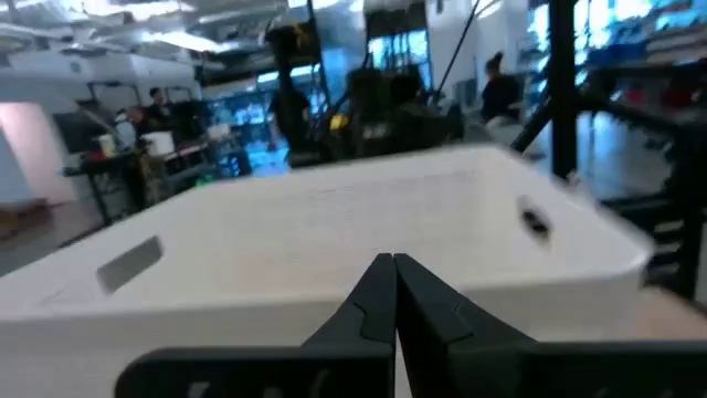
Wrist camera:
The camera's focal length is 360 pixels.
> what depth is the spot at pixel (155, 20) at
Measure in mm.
about 4628 mm
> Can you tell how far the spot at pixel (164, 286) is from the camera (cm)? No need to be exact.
about 35 cm
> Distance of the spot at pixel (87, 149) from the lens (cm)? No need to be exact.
about 351 cm
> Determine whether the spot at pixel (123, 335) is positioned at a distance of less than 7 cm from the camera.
no
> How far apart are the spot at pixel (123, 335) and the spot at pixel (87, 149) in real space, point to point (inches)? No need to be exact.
about 168 in
